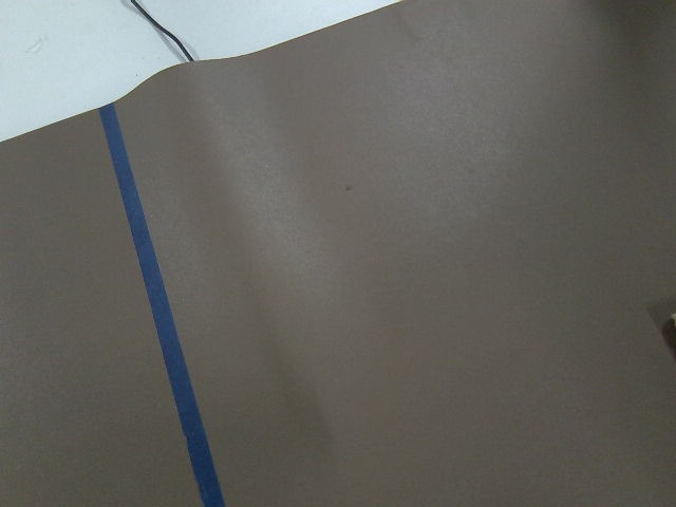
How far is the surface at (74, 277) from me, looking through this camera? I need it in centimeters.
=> 27.5 cm.
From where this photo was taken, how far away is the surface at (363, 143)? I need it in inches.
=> 11.6 in.
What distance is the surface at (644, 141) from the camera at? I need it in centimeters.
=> 28.6 cm.
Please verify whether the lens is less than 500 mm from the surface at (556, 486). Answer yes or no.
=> Yes.
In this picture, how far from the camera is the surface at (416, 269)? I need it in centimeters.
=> 26.6 cm.
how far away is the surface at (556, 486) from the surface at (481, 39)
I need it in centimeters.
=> 26.3 cm.
